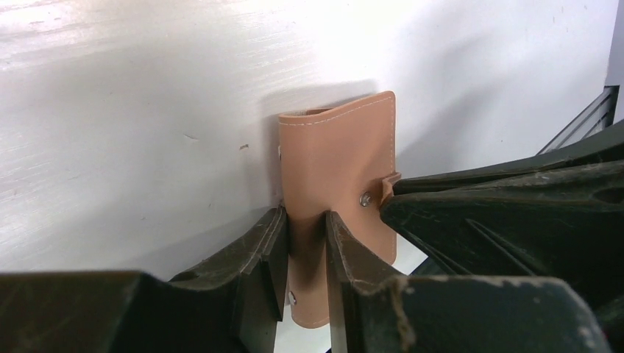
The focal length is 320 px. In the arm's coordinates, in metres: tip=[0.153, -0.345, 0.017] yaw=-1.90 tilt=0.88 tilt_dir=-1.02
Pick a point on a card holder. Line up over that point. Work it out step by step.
Card holder: pixel (336, 141)
Where the gripper would land: (306, 215)
Offset right in the picture ~ 0.010 m
Offset up in the picture ~ 0.035 m
Picture right, in the arm's axes = (cos(yaw), sin(yaw)) = (cos(-1.90), sin(-1.90)) = (-0.323, -0.946)
Picture up, in the arm's axes = (-sin(yaw), cos(yaw)) = (0.946, -0.323)
Move = offset right * picture right + offset up * picture up = 0.010 * (-0.323, -0.946) + 0.035 * (0.946, -0.323) = (0.030, -0.021) m
Goal = tip + move = (0.153, -0.345) + (0.030, -0.021) = (0.183, -0.366) m
Distance to move = sqrt(0.030**2 + (-0.021)**2) = 0.037 m
Already lined up (within 0.02 m)? 0.037 >= 0.02, so no
